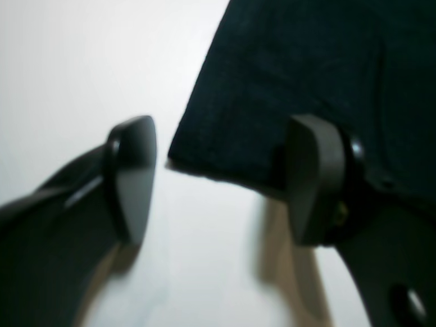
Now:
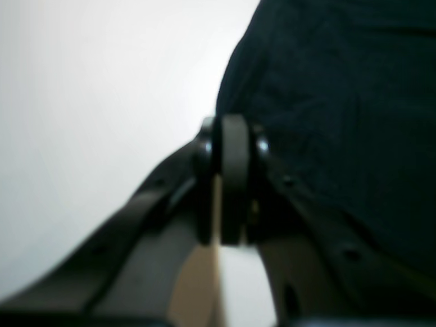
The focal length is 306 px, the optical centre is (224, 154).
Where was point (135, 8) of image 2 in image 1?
out of view
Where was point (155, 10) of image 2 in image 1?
out of view
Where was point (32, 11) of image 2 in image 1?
out of view
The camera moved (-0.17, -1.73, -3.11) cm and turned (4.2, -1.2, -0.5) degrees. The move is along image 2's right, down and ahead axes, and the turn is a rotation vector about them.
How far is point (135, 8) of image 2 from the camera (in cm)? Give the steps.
Same point in image 1: out of view, so can't triangulate
Estimated depth ≈ 18.6 cm
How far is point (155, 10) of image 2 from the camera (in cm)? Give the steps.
Same point in image 1: out of view, so can't triangulate
Estimated depth ≈ 18.6 cm
